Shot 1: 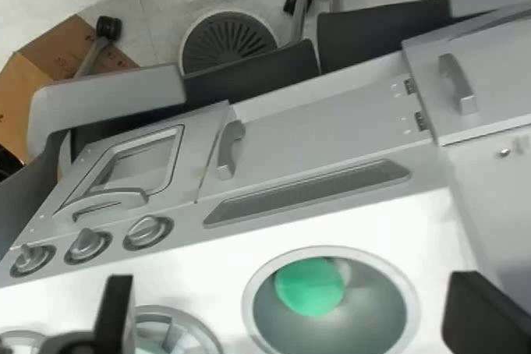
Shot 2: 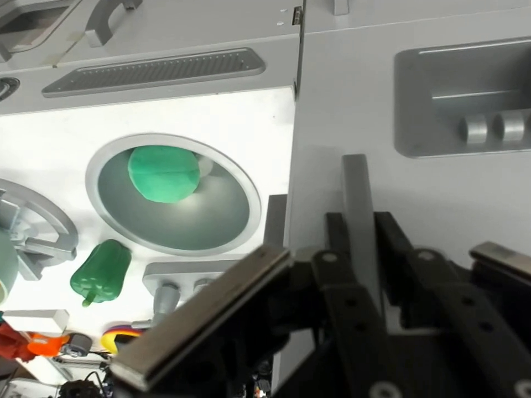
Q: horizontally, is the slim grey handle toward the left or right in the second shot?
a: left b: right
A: a
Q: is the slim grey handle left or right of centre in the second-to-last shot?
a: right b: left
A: a
